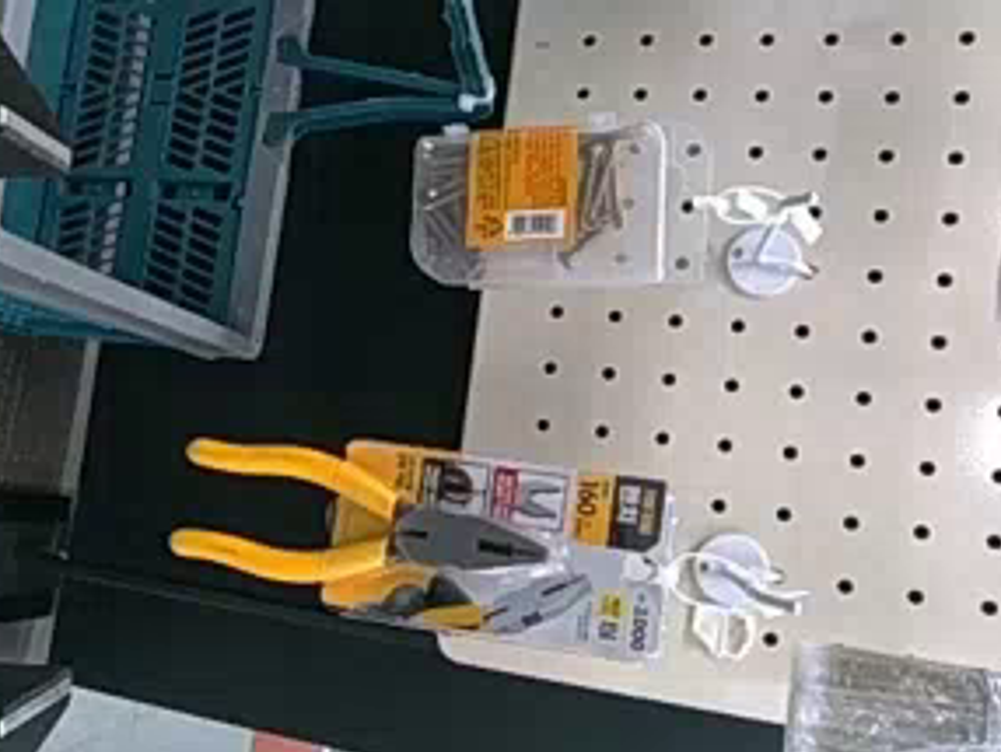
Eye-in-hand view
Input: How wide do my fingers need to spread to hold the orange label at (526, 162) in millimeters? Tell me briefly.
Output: roughly 53 mm
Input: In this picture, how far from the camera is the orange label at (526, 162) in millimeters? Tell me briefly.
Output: Its depth is about 369 mm.
